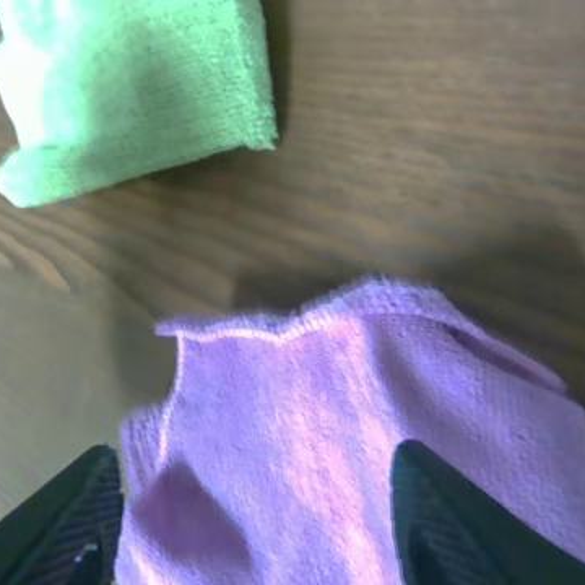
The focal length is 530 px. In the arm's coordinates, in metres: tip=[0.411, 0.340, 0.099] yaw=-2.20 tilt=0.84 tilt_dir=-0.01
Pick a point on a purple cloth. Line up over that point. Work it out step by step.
Purple cloth: pixel (366, 372)
Spot straight below the gripper: (370, 458)
Gap right in the picture ~ 0.002 m
Gap up in the picture ~ 0.024 m
Picture right, in the arm's axes = (cos(yaw), sin(yaw)) = (cos(-2.20), sin(-2.20)) = (-0.589, -0.808)
Picture up, in the arm's axes = (-sin(yaw), cos(yaw)) = (0.808, -0.589)
Move = gap right * picture right + gap up * picture up = 0.002 * (-0.589, -0.808) + 0.024 * (0.808, -0.589) = (0.018, -0.016) m
New position = tip + move = (0.411, 0.340) + (0.018, -0.016) = (0.429, 0.324) m
Length of the move = sqrt(0.018**2 + (-0.016)**2) = 0.024 m
Already lined up (within 0.02 m)? 0.024 >= 0.02, so no
